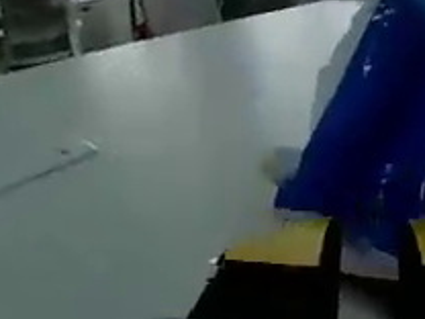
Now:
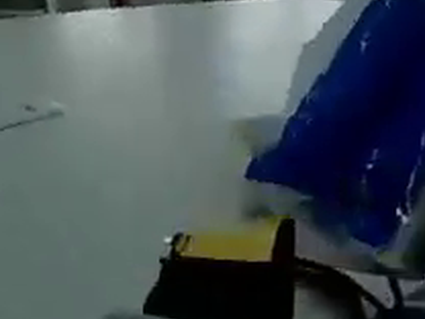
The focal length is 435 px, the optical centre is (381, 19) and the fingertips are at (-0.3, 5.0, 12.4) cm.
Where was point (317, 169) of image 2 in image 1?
[335, 190]
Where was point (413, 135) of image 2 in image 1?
[422, 148]
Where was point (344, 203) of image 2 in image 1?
[362, 218]
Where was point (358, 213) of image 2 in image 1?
[377, 225]
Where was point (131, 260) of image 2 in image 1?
[175, 283]
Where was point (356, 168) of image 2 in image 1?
[372, 184]
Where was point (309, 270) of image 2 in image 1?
[347, 275]
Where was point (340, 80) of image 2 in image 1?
[346, 106]
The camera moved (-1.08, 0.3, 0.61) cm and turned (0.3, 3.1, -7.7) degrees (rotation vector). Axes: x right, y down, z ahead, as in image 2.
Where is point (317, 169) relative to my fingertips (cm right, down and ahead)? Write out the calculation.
In image 1: (335, 190)
Lens distortion: large, but it mostly cancels out here
With the camera's turn undone = (335, 190) rotated by (-0.3, -3.1, 7.7) degrees = (288, 185)
Disparity in x = 288 − 317 = -29 px
Pixels from centre = 288 − 381 = -93 px
Depth = (focal length × move right − pixels from centre × move ahead) / disparity = (435 × (-1.08) − (-93) × 0.61) / (-29) = (-469.8 − (-56.73)) / (-29) = -413.07 / (-29) = 14.2 cm
Right of the camera ≈ -2.2 cm
Down from the camera ≈ 5.2 cm
Offset = (right, down, depth) − fingertips = (-2.2, 5.2, 14.2) − (-0.3, 5.0, 12.4) = (-1.9, 0.2, 1.8) cm
Between the fingers? no
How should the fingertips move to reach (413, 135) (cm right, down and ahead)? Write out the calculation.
In image 1: (422, 148)
Lens distortion: small
With the camera's turn undone = (422, 148) rotated by (-0.3, -3.1, 7.7) degrees = (381, 153)
Disparity in x = 381 − 413 = -32 px
Pixels from centre = 381 − 381 = 0 px
Depth = (focal length × move right − pixels from centre × move ahead) / disparity = (435 × (-1.08) − 0 × 0.61) / (-32) = (-469.8 − 0) / (-32) = -469.8 / (-32) = 14.7 cm
Right of the camera ≈ 1.1 cm
Down from the camera ≈ 4.1 cm
Offset = (right, down, depth) − fingertips = (1.1, 4.1, 14.7) − (-0.3, 5.0, 12.4) = (1.4, -0.9, 2.3) cm
Between the fingers? no
